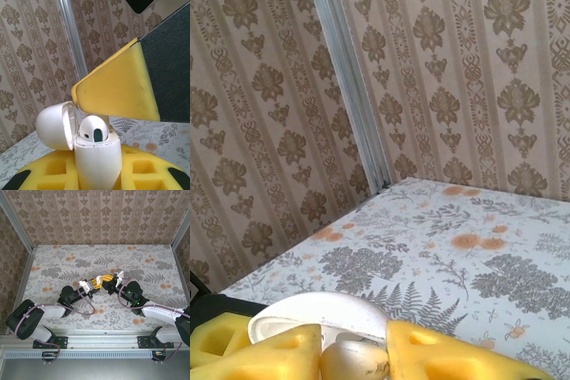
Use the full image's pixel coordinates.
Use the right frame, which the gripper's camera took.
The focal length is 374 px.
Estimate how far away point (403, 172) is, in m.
0.860
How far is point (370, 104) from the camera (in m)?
0.838
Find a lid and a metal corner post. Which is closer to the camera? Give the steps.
Lid: pixel (318, 313), depth ≈ 10.3 cm
Metal corner post: pixel (351, 74), depth ≈ 80.8 cm
Comparison: 10.3 < 80.8
Closer to the camera: lid
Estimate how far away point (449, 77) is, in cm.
64.6
